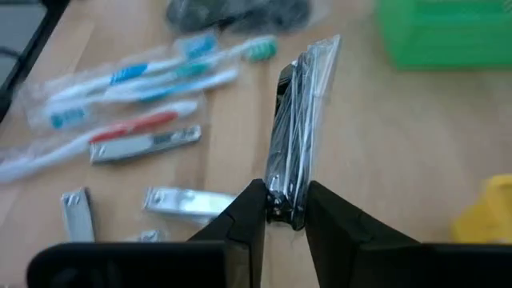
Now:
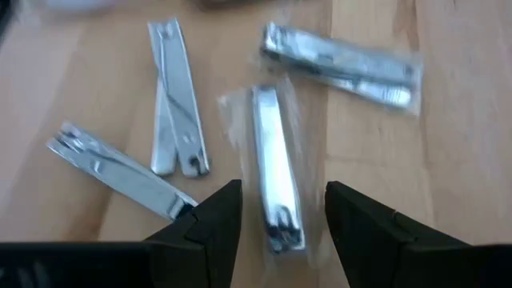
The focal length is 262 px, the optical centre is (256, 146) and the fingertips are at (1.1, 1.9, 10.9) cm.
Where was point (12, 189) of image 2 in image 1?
out of view
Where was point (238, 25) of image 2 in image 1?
[135, 178]
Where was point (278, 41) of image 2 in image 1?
[157, 200]
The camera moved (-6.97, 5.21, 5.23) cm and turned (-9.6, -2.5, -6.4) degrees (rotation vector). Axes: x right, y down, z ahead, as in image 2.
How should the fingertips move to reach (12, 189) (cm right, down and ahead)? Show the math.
Same point in image 1: out of view, so can't triangulate
Depth: about 11.6 cm
Right of the camera: about -11.0 cm
Down from the camera: about 1.9 cm
From the fingertips = (right, down, depth) - fingertips = (-11.0, 1.9, 11.6) - (1.1, 1.9, 10.9) = (-12.1, 0.0, 0.7) cm
Would closing now pinch that exact spot? no
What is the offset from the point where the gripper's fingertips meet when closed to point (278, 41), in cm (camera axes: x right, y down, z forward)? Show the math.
Same point in image 1: (157, 200)
Lens distortion: small
Without the rotation = (157, 200) rotated by (9.6, 2.5, 6.4) degrees = (169, 145)
Shift in x = 169 - 278 = -109 px
Pixels from centre = 169 - 256 = -87 px
Depth = (focal length * move right - pixels from centre * move ahead) / shift = (262 * (-6.97) - (-87) * 5.23) / (-109) = (-1826.14 - (-455.01)) / (-109) = -1371.13 / (-109) = 12.6 cm
Right of the camera = (x - centre x) * depth / focal length = (278 - 256) * 12.6 / 262 = 1.1 cm
Down from the camera = (y - centre y) * depth / focal length = (41 - 146) * 12.6 / 262 = -5.0 cm
From the fingertips = (right, down, depth) - fingertips = (1.1, -5.0, 12.6) - (1.1, 1.9, 10.9) = (0.0, -6.9, 1.7) cm
Would closing now pinch that exact spot? no
